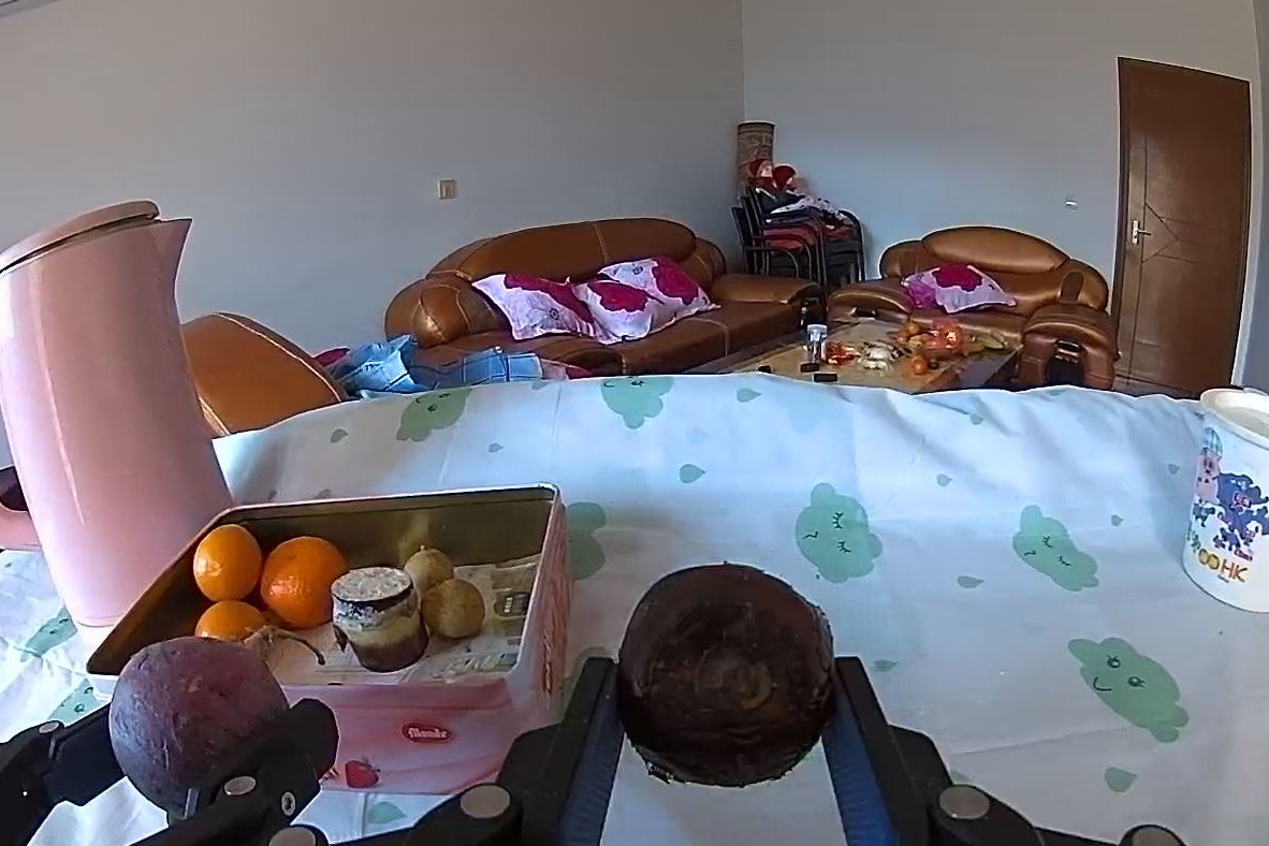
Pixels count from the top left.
Suppose the picture is spun 180°: on which side of the dark brown round fruit located at <724, 655> does the purple fruit located at <187, 698> land, left or right?
a) right
b) left
a
If you subtract the horizontal image position of the dark brown round fruit located at <724, 655> from that of the purple fruit located at <187, 698>, measured from the left edge, is the result positive?
a) no
b) yes
a
